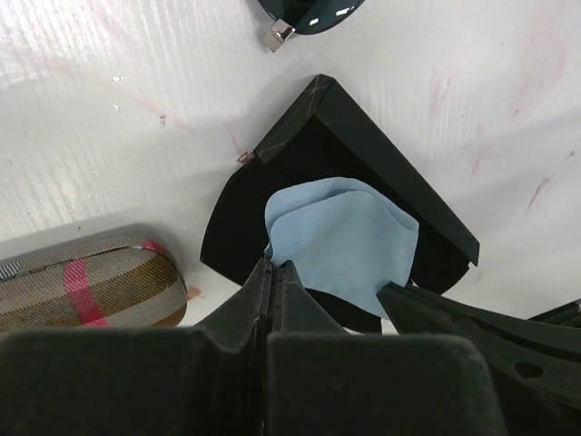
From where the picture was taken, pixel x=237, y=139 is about 19 cm away.
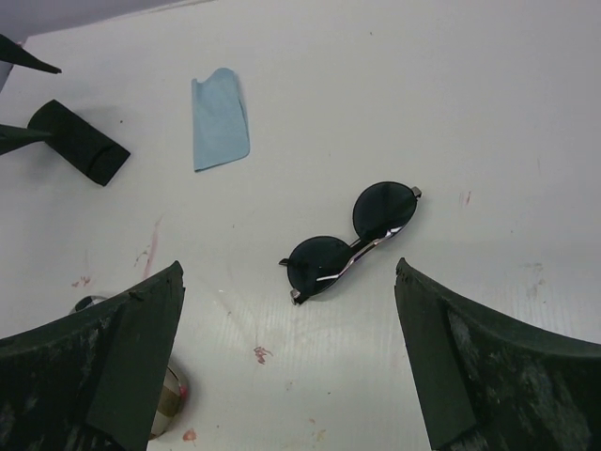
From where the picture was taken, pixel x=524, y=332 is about 8 cm away.
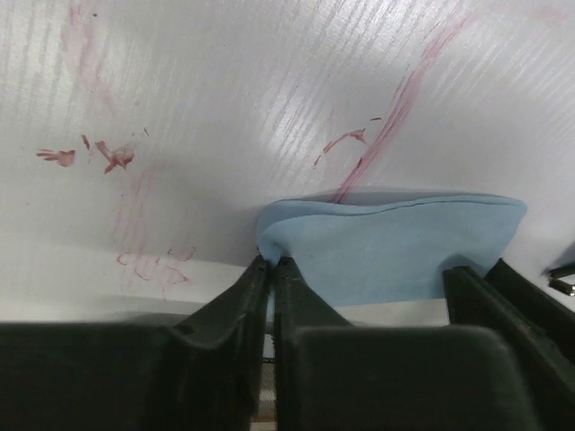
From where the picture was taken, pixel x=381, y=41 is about 10 cm away.
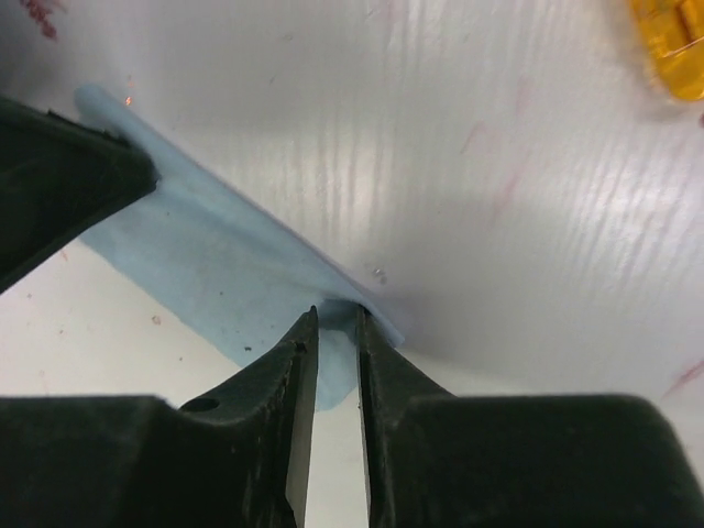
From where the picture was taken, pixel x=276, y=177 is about 14 cm away.
